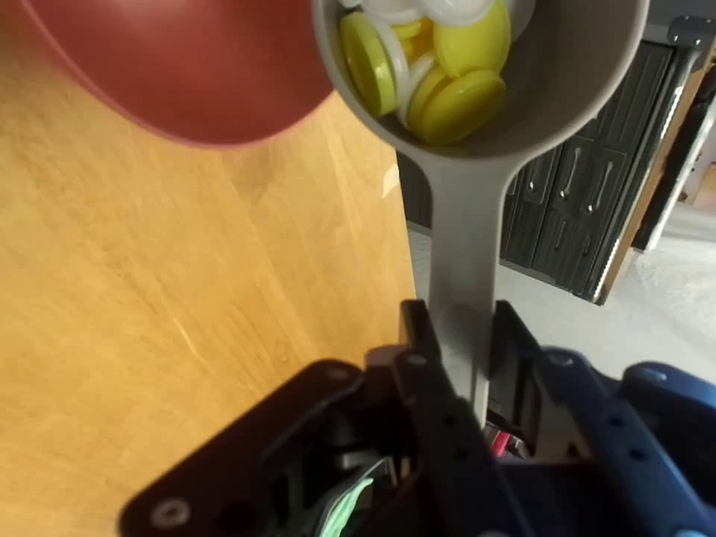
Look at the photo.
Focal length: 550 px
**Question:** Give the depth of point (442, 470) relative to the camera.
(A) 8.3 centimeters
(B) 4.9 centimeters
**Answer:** A

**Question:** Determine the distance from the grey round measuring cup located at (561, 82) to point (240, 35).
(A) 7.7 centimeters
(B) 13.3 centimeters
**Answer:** B

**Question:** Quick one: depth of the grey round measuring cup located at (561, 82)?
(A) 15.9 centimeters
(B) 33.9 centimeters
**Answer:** A

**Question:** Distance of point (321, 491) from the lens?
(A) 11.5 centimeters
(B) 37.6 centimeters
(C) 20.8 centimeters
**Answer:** A

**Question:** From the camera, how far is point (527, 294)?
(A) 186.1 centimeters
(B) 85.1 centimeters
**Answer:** A

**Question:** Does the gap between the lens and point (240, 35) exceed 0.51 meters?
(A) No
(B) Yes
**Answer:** A

